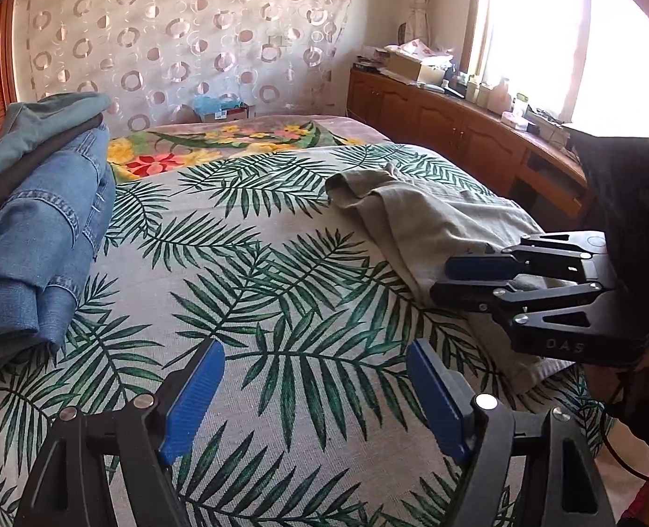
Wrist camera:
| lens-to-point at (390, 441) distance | 12.7 centimeters |
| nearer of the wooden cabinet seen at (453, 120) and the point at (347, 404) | the point at (347, 404) |
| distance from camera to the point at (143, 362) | 14.1 centimeters |
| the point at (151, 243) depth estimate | 21.4 centimeters |
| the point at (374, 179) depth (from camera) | 25.6 centimeters |
